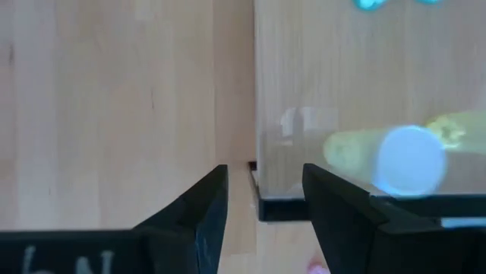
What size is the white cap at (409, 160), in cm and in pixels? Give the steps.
Real size ≈ 2.6 cm
Endpoints: (409, 125), (409, 195)
Apparent size = 195 − 125 = 70 px
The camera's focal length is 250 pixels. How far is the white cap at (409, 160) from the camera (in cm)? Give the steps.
Distance from the camera = focal length × real size / apparent size = 250 × 2.6 / 70 = 9.3 cm
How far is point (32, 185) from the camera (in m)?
0.293
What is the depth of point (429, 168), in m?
0.088
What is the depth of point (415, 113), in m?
0.151
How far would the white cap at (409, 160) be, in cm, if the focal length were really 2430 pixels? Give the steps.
Distance from the camera = focal length × real size / apparent size = 2430 × 2.6 / 70 = 90.3 cm
